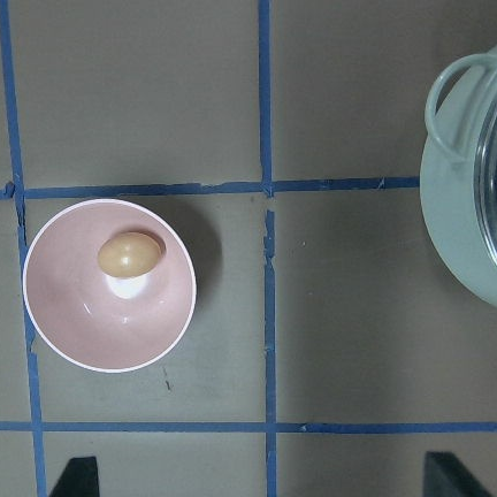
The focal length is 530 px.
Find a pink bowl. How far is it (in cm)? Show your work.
Pixel: (109, 334)
Opposite edges: (109, 199), (109, 372)
Apparent size = 372 - 199 = 173 px
Actual size ~ 14.9 cm
Distance from the camera = focal length * actual size / apparent size = 530 * 14.9 / 173 = 45.6 cm
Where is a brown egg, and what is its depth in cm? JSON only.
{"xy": [129, 254], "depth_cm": 48.3}
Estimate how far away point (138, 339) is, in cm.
49.4
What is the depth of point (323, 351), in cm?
51.6
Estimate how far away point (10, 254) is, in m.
0.524
